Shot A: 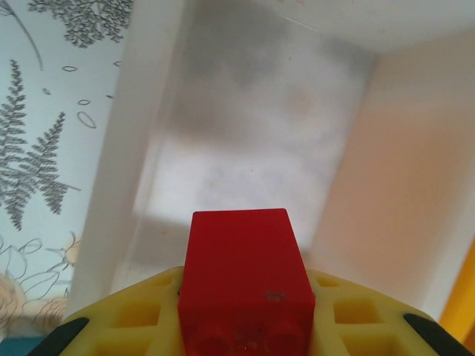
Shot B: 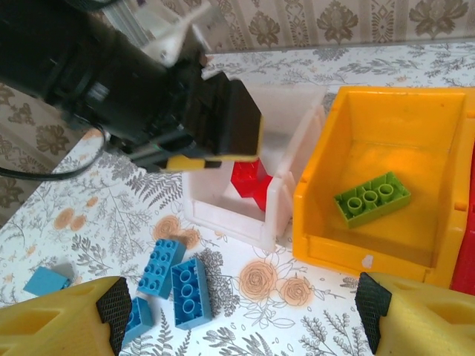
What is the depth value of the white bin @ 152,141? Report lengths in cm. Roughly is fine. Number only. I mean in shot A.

14

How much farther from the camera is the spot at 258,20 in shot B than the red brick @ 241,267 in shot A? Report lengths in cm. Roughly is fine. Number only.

47

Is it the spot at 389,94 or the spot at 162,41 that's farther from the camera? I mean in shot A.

spot at 389,94

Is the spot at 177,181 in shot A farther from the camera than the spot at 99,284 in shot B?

Yes

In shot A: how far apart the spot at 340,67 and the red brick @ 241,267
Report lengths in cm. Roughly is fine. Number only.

13

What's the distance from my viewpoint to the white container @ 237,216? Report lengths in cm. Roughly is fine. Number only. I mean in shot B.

30

